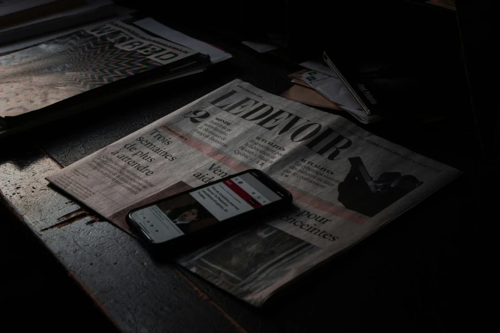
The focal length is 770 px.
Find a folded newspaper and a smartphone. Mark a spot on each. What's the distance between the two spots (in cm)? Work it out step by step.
Folded newspaper: at (277, 147), depth: about 76.3 cm
Smartphone: at (209, 210), depth: about 66.4 cm
Offset across the image: about 8.4 cm
Depth offset = 76.3 - 66.4 = 9.9 cm
Distance = sqrt(offset across the image^2 + depth offset^2) = sqrt(8.4^2 + 9.9^2) = 13.0 cm
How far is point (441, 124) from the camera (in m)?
0.799
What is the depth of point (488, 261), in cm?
62.2
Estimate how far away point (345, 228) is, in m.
0.650
